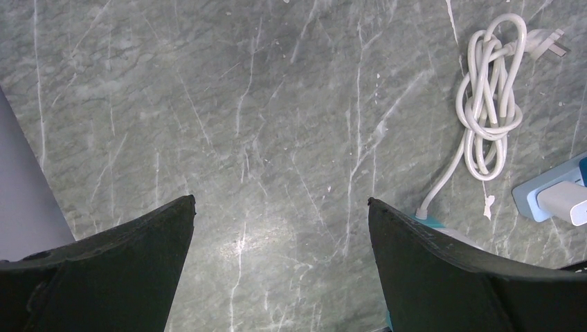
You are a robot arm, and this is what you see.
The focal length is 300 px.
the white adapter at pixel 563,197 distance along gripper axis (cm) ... 10.3
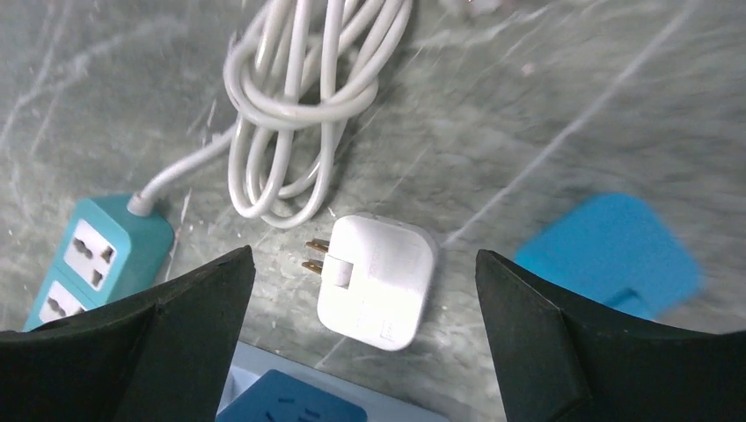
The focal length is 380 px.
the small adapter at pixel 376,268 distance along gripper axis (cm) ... 2.1
